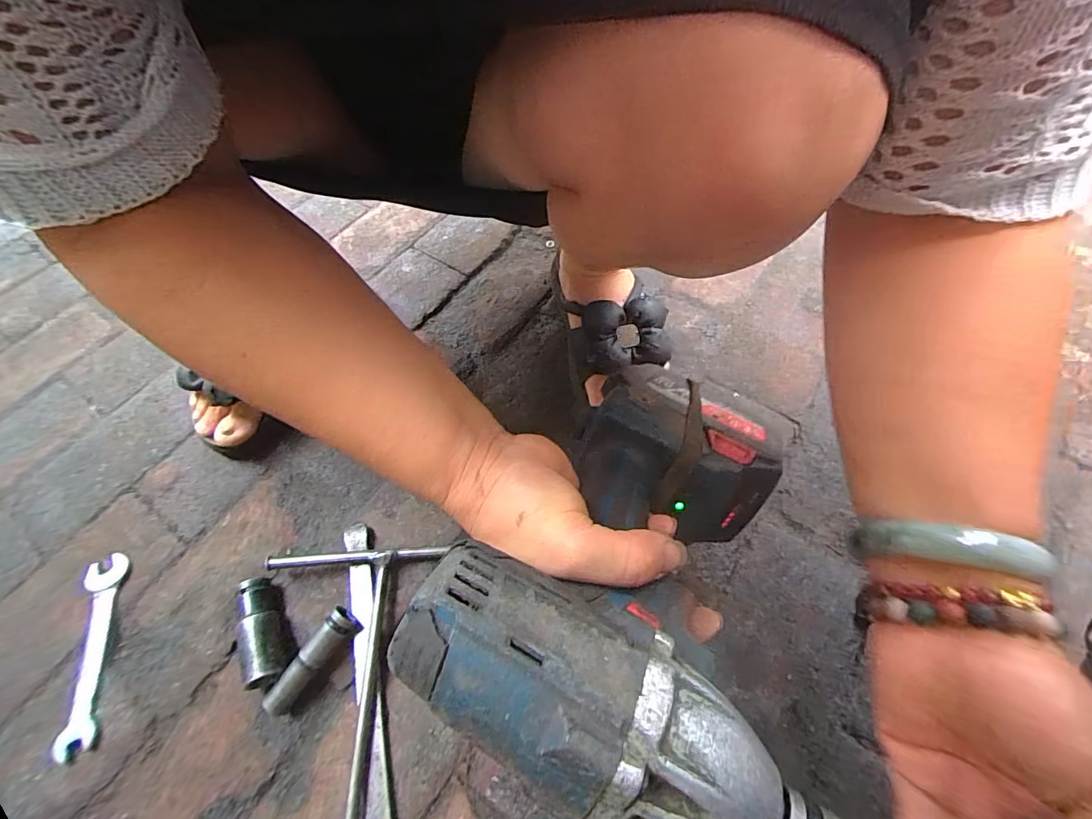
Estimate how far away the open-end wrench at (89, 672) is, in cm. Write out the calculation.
Edges: (110, 554), (70, 762)
Actual size across the view: about 17.5 cm
Apparent size = sqrt((110 - 70)^2 + (762 - 554)^2) = 212 px
Focal length: about 460 px
Depth = focal length * actual size / apparent size = 460 * 17.5 / 212 = 38.0 cm
